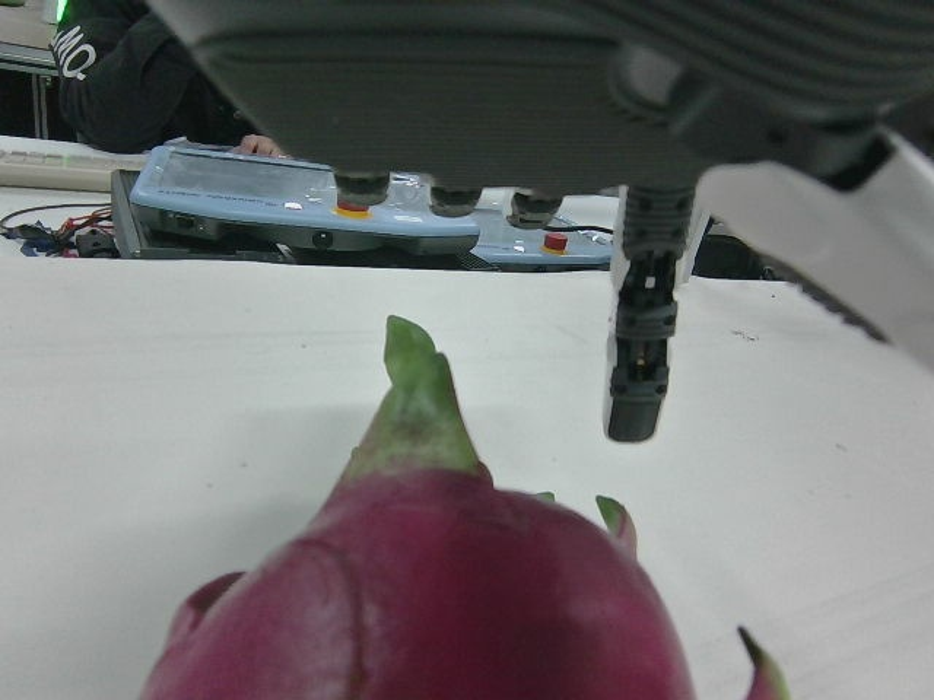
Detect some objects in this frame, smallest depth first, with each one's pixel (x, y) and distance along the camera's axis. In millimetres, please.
pink dragon fruit: [418, 578]; 114 mm
white keyboard: [24, 162]; 762 mm

